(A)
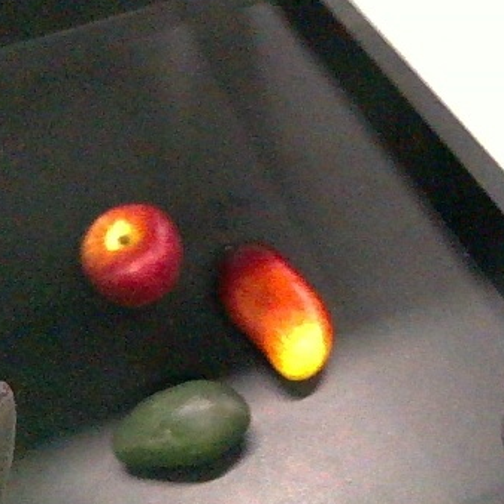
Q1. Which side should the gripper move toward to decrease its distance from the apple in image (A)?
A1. Left.

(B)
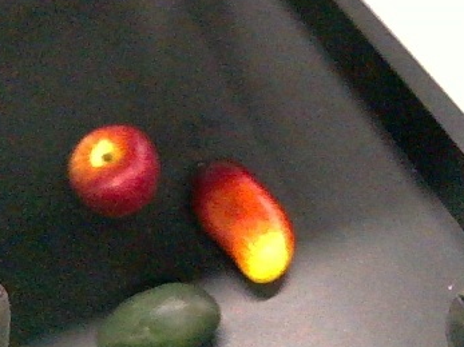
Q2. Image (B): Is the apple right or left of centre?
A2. Left.

